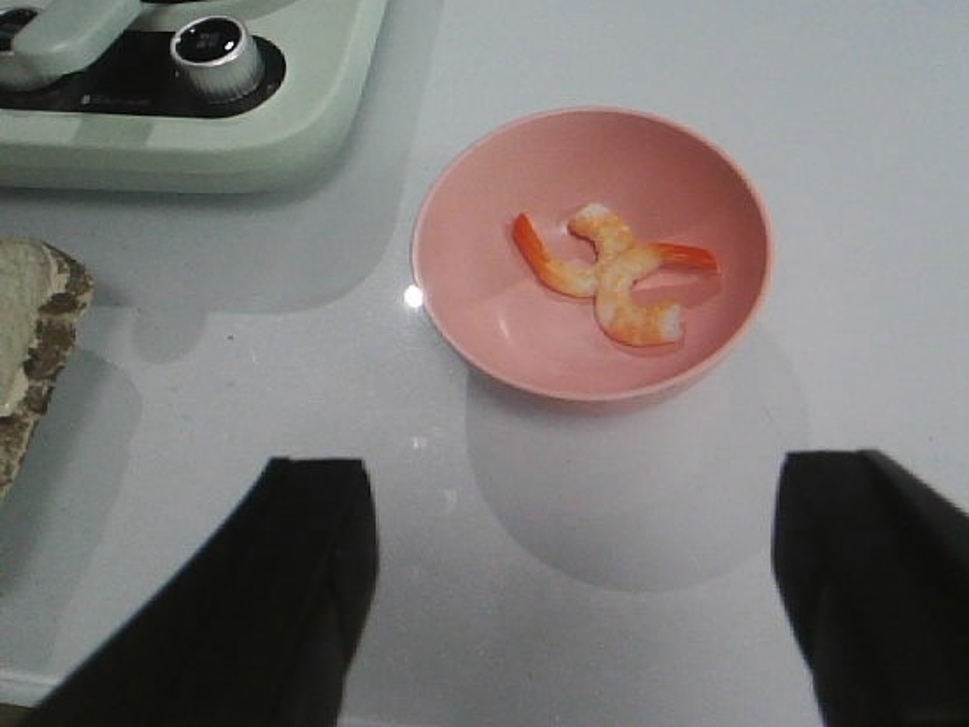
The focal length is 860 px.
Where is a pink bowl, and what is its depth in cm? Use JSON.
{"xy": [536, 339], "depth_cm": 35.7}
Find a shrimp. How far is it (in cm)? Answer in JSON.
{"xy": [634, 323], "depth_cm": 35.0}
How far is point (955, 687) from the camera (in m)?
0.077
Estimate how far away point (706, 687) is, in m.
0.292
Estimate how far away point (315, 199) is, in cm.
41.3
